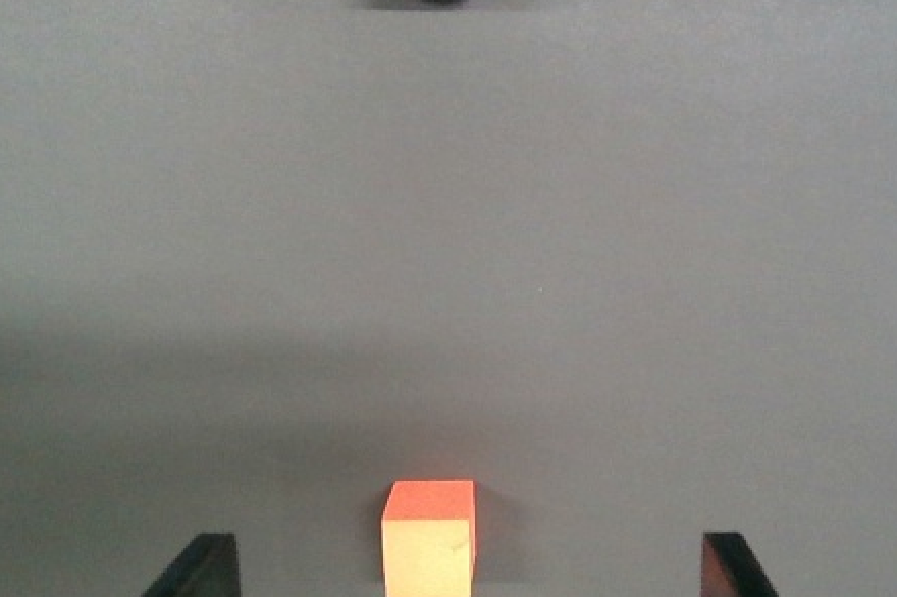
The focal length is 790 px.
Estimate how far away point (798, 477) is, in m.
0.593
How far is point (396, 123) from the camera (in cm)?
54.7
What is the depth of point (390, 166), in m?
0.552
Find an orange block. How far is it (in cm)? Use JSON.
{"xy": [427, 524], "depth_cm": 54.3}
